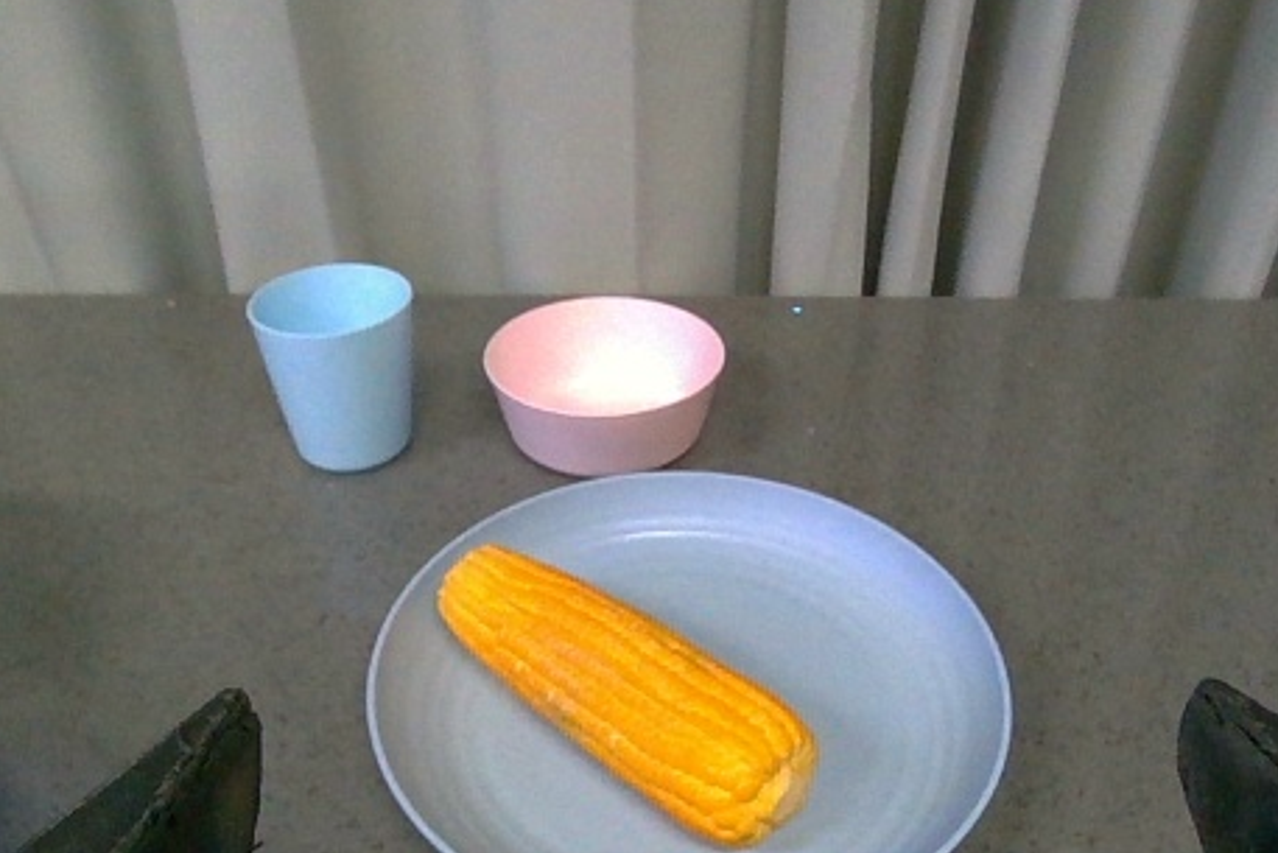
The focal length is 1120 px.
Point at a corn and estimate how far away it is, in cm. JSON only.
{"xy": [700, 739], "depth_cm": 35.0}
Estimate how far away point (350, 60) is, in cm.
66.9
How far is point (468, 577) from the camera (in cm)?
42.5
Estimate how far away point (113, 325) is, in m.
0.71
